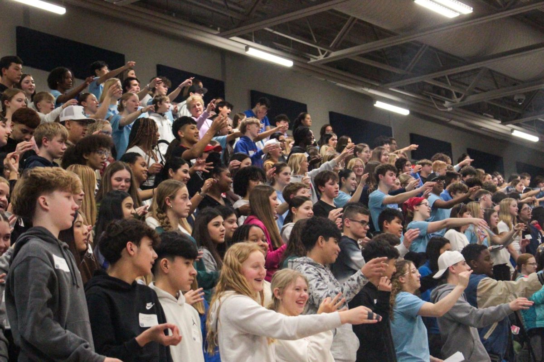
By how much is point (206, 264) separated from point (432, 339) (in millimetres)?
2348

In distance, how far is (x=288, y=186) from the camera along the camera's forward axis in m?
6.68

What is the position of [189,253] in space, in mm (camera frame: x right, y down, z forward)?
(-416, 366, 3832)

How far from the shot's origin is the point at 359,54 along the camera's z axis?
16.9m

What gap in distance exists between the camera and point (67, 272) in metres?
2.86

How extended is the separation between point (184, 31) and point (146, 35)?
2.26ft

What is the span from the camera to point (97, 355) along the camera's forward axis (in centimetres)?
273

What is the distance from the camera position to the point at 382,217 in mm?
6820

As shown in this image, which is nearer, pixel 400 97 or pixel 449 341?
pixel 449 341

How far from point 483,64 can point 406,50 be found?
1.87 m

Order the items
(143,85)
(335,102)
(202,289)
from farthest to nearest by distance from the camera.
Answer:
(335,102)
(143,85)
(202,289)

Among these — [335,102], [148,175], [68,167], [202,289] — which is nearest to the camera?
[202,289]

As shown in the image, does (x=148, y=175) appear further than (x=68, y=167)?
Yes

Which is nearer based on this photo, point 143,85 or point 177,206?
point 177,206

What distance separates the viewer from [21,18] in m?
11.7

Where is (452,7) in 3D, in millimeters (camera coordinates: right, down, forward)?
(2887, -2771, 12164)

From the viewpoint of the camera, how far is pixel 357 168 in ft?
30.7

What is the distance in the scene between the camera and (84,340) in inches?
108

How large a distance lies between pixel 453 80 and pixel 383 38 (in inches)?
157

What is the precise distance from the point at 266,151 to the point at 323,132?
11.8 ft

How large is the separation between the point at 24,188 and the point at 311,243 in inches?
84.7

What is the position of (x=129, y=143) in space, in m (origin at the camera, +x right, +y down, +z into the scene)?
(-1.25, -0.33, 6.72)

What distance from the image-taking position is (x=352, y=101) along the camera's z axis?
18906 millimetres
